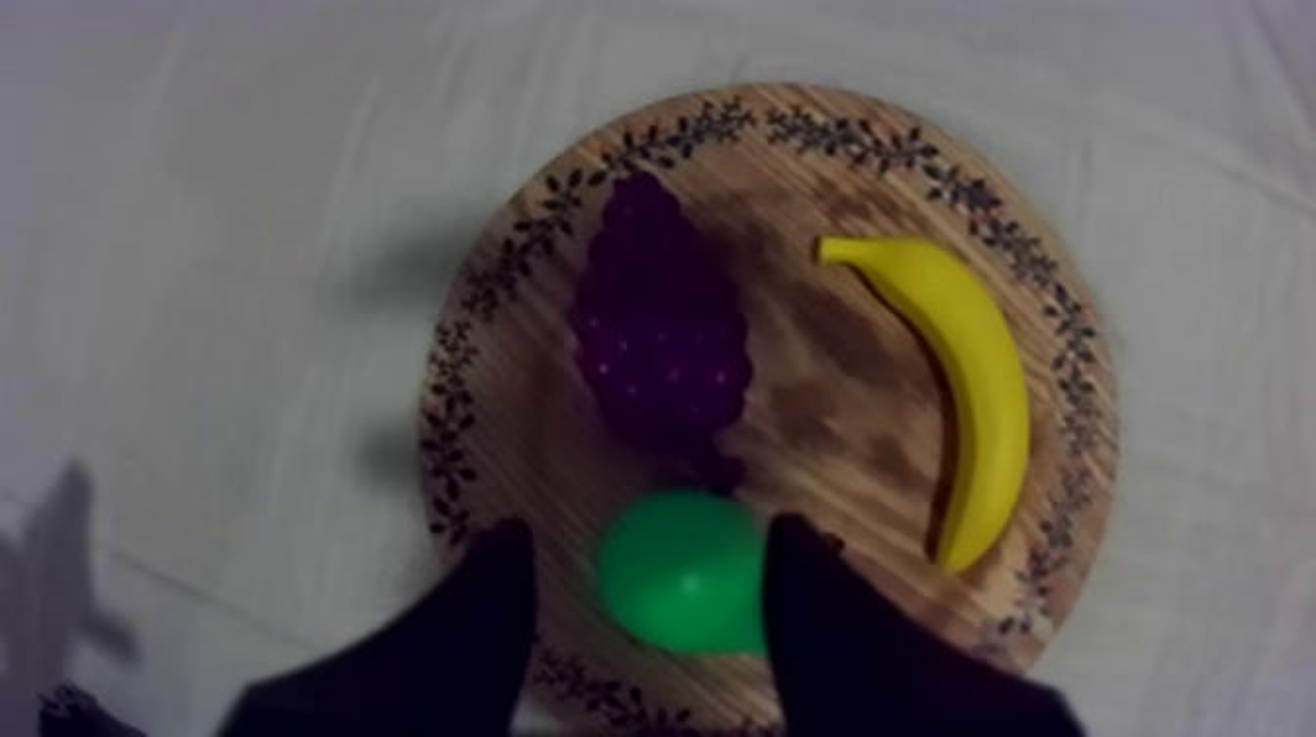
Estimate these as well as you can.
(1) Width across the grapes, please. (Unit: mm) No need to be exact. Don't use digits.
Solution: Sixty-one millimetres
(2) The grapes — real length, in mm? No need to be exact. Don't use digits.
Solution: One hundred sixteen millimetres
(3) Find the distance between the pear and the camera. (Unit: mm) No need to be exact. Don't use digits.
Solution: Two hundred fifty-six millimetres
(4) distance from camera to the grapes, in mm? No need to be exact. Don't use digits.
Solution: Two hundred sixty-eight millimetres
